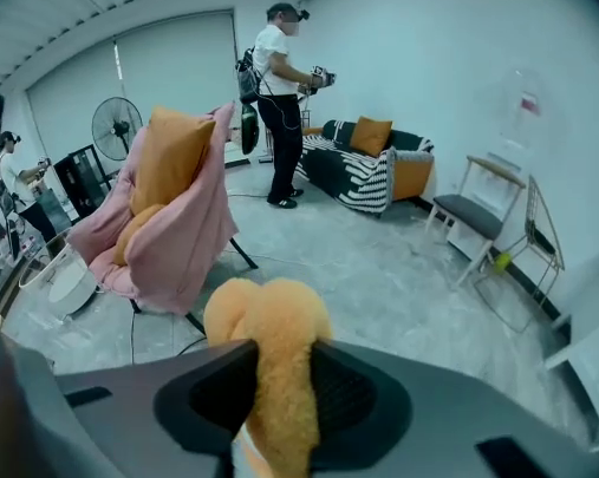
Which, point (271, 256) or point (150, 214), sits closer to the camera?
point (150, 214)

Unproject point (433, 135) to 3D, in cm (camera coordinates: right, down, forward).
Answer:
(115.2, -89.5, 123.1)

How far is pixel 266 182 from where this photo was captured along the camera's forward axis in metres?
2.11

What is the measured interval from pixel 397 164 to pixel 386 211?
484mm

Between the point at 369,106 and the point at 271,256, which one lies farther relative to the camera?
the point at 369,106

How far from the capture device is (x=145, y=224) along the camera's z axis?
352mm

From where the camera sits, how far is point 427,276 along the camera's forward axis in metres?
0.94

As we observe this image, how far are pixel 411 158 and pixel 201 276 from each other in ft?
5.09

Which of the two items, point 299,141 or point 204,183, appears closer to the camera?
point 204,183

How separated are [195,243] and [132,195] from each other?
0.52 metres

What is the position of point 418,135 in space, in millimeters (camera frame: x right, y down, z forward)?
(1095, -949, 1354)

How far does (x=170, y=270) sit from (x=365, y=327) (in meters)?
0.81

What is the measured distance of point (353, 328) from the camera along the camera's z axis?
73.1 cm

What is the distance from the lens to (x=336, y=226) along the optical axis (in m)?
1.35

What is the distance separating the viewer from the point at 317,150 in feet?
6.09

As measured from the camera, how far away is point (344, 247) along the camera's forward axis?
3.816ft

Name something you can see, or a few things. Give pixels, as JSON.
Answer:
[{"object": "pillow", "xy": [266, 348]}]

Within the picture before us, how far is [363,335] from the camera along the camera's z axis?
0.70 metres
